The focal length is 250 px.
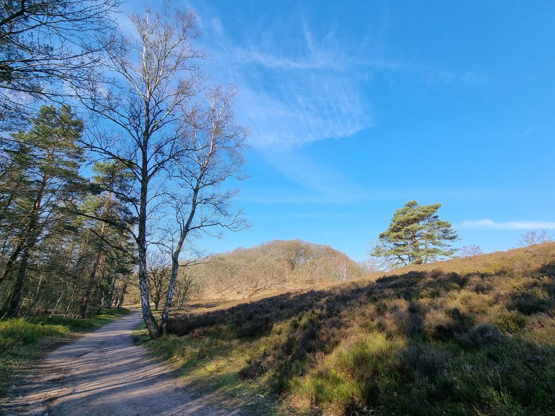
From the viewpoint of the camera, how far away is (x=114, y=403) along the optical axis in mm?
4475

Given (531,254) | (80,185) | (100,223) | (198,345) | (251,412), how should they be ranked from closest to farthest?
(251,412), (80,185), (198,345), (531,254), (100,223)

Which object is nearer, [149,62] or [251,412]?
[251,412]

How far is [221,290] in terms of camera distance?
7704cm

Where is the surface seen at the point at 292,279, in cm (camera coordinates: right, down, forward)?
(436, 2134, 7273)

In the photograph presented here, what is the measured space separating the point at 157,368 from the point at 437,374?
23.7 ft

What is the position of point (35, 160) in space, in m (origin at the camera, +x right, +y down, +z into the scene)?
(-4.84, -0.94, 4.81)

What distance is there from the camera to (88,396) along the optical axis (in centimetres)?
479

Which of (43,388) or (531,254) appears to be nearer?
(43,388)

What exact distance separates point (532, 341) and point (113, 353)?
38.9 ft

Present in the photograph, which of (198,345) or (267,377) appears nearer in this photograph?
(267,377)

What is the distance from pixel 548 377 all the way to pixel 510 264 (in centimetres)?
921

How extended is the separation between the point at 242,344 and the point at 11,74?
8.77 metres

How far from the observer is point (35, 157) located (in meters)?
4.20

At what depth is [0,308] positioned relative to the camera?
1164 centimetres

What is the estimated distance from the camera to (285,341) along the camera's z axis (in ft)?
24.1

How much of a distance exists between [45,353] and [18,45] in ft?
32.0

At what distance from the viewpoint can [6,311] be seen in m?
10.7

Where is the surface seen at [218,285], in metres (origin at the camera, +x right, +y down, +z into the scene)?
(-18.91, 24.92, 78.02)

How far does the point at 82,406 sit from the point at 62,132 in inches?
209

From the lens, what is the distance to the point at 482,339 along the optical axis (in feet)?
14.9

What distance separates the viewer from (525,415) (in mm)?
2777

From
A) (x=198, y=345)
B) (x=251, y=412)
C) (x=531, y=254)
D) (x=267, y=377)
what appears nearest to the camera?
(x=251, y=412)
